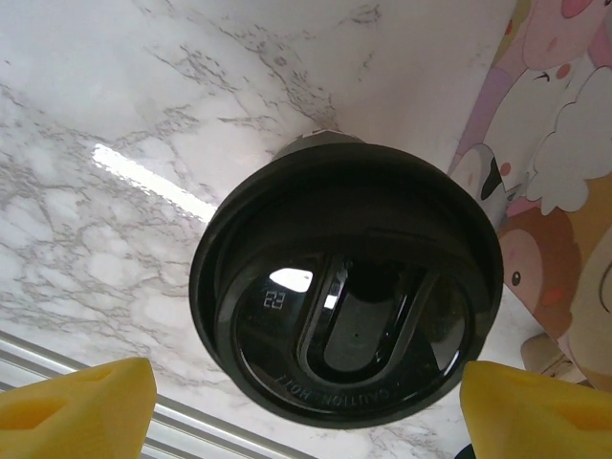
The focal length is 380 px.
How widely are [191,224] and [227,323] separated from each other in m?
0.134

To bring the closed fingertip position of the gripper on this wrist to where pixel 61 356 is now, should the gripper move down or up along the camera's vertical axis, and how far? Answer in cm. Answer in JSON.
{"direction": "down", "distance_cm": 4.9}

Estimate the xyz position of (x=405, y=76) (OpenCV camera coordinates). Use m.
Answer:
(0.049, -0.076, 0.183)

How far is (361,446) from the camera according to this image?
0.298 meters

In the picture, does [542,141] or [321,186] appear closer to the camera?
[321,186]

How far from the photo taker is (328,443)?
0.296m

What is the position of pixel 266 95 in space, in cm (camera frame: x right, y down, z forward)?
(-2.0, -6.8, 18.6)

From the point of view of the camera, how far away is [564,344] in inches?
4.23

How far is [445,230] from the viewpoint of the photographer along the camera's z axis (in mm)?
86

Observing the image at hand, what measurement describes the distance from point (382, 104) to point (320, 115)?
0.032m

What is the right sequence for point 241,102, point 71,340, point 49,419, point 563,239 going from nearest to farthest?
point 49,419
point 563,239
point 241,102
point 71,340

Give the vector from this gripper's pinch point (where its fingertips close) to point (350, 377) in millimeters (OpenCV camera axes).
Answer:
(11, 3, 8)

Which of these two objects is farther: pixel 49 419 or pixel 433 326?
pixel 433 326

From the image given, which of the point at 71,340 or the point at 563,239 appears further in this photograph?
the point at 71,340

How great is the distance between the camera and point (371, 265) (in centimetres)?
8.4

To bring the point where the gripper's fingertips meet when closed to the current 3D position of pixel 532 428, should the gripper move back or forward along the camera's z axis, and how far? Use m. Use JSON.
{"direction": "back", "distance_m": 0.028}

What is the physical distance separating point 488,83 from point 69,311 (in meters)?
0.275

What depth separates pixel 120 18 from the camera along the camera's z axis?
171 mm

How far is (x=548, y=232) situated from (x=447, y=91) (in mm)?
96

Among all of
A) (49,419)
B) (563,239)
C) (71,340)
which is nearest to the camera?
(49,419)

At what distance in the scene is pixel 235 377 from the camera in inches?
4.02

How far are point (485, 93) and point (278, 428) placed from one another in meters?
0.266

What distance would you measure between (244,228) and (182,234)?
0.444ft

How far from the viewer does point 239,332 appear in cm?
9.4

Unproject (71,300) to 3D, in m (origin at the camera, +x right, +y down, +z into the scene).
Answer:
(-0.148, 0.043, 0.236)

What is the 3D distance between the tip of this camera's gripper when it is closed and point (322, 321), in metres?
0.015

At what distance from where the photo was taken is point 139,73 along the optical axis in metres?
0.181
